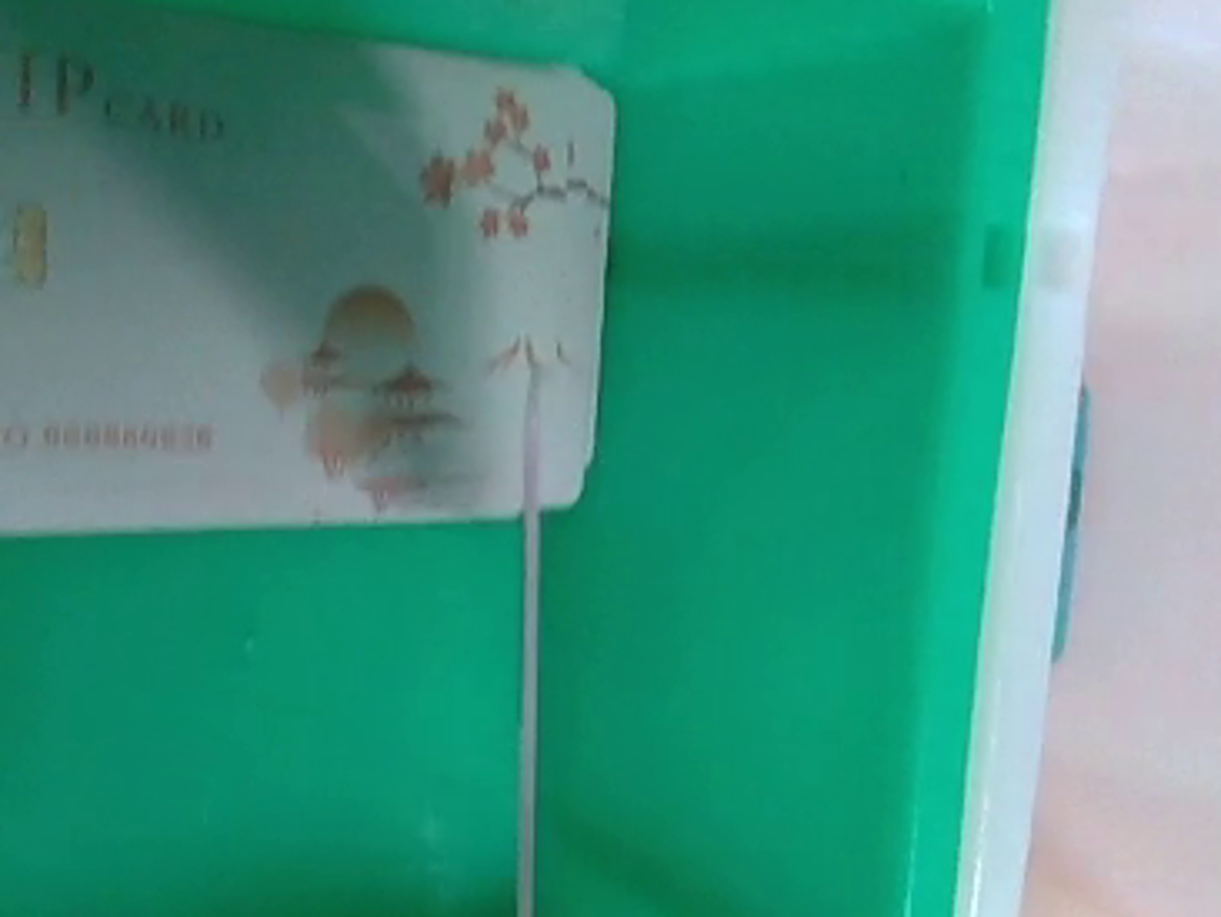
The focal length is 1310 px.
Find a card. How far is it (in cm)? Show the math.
Pixel: (275, 268)
Endpoints: (280, 31), (280, 525)
Size in pixels = 525 - 31 = 494 px
Physical size ≈ 5.9 cm
Distance = focal length · physical size / size in pixels = 1310 · 5.9 / 494 = 15.6 cm
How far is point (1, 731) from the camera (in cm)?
16.9
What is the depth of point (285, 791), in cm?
19.3
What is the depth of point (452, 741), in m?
0.207
